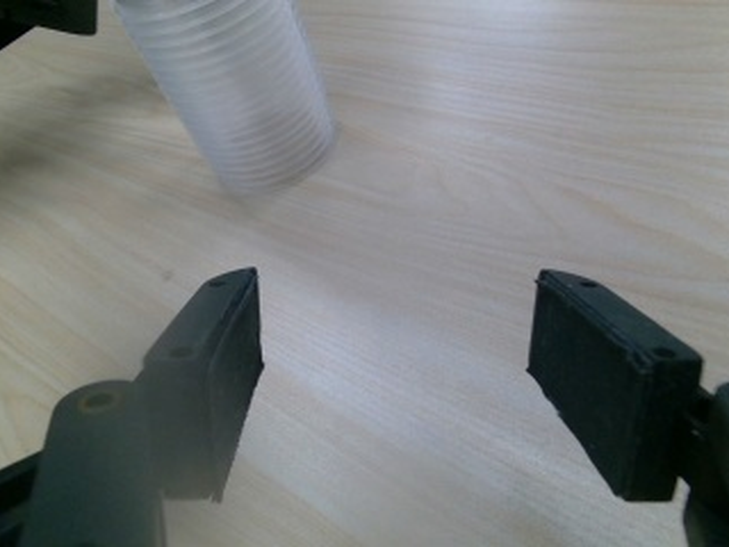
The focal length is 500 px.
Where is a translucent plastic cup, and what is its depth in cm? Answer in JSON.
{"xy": [224, 49], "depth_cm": 19.5}
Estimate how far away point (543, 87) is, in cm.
24.0
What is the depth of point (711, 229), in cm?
17.2
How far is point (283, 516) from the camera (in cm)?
15.2
